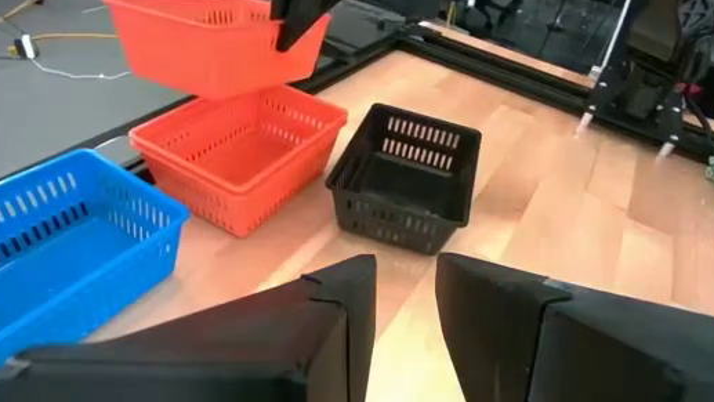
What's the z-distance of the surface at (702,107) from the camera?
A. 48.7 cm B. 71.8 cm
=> B
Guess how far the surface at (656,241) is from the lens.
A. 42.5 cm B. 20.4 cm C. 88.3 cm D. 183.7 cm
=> A
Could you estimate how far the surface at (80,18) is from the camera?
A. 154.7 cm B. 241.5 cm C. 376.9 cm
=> B
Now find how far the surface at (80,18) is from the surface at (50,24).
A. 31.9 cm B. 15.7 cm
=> B
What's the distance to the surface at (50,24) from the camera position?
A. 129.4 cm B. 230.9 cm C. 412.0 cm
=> B
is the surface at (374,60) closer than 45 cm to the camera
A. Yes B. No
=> B
